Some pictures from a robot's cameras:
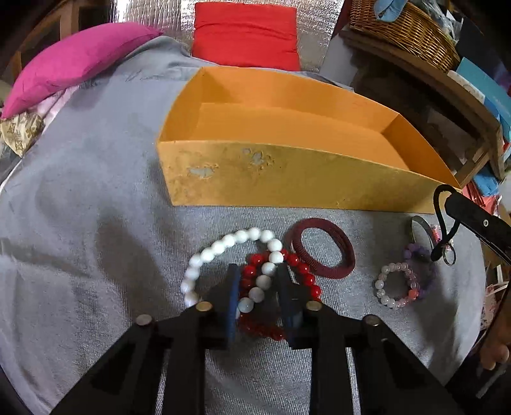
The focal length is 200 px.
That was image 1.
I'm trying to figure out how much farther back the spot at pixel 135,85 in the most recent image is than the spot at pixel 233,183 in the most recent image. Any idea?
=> 14.1 cm
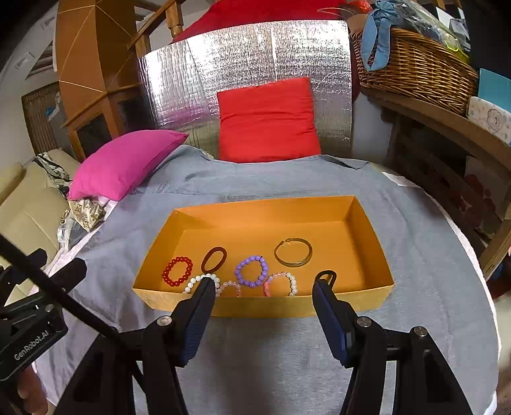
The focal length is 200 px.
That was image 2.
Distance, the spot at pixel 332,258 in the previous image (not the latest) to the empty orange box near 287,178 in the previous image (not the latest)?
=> 7.1 cm
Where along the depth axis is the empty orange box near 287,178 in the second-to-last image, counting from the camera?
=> 13.2 cm
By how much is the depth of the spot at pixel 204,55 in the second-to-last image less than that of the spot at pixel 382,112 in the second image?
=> 31.7 cm
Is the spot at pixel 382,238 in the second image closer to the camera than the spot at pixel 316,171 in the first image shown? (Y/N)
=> N
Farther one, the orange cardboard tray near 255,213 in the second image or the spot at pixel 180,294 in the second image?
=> the orange cardboard tray near 255,213 in the second image
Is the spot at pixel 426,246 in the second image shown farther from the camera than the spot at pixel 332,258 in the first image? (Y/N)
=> Y
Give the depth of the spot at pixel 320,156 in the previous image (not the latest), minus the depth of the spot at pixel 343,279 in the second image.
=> -16.0 cm
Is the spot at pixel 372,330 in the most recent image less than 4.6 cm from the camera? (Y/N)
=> N
